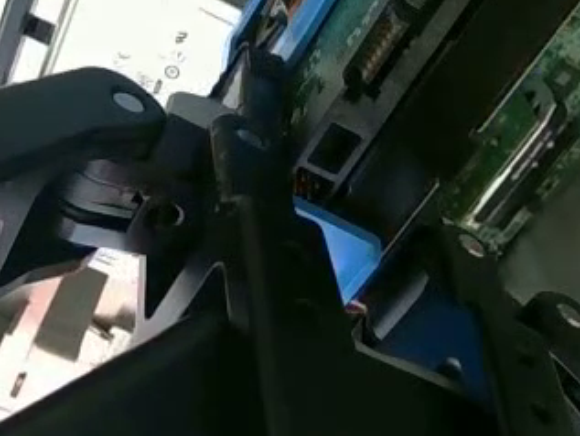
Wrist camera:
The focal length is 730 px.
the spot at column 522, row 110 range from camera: 43 cm
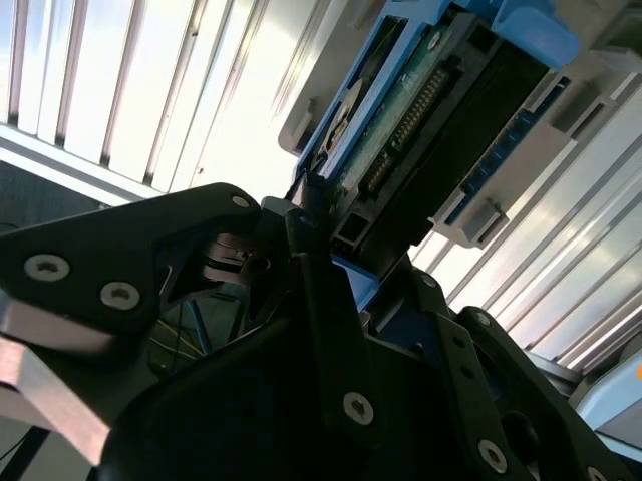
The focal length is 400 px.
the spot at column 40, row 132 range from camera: 34 cm
